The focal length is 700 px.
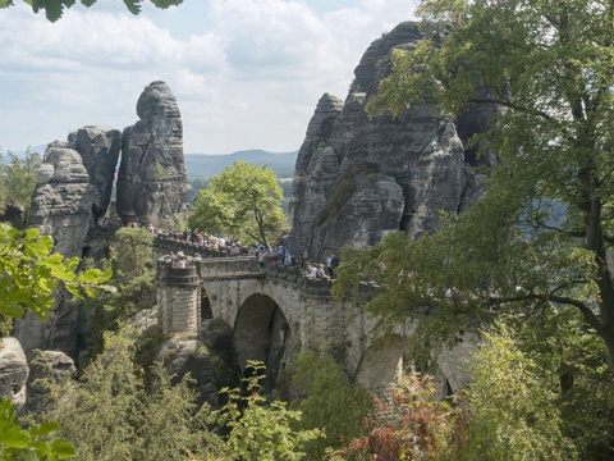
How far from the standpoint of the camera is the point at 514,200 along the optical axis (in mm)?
12597

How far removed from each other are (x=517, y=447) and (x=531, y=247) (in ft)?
11.6

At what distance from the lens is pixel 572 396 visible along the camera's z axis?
15.4 metres

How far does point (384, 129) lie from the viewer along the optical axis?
3949cm

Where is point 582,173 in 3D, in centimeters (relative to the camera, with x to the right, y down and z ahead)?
(485, -100, 1225)

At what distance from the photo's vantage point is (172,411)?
882 inches

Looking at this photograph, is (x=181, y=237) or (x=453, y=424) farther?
(x=181, y=237)

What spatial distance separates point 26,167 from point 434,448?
66181 mm

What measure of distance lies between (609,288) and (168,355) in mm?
23565

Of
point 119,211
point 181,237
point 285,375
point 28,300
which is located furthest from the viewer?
point 119,211

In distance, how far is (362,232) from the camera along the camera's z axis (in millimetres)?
36279

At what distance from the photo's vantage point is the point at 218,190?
5549cm

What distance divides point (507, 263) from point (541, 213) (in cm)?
131

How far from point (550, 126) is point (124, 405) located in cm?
1641

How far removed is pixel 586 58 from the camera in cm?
1215

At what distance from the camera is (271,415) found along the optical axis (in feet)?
52.3

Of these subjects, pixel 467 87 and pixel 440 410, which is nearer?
pixel 467 87

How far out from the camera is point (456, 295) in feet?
43.0

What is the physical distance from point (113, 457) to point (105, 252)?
40.6 m

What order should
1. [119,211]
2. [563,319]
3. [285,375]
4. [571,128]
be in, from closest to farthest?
[571,128] < [563,319] < [285,375] < [119,211]

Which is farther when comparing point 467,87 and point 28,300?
point 467,87

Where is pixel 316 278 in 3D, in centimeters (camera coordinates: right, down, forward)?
(41, 204, 2994)

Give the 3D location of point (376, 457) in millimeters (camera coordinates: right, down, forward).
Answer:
(1371, 4461, 13788)
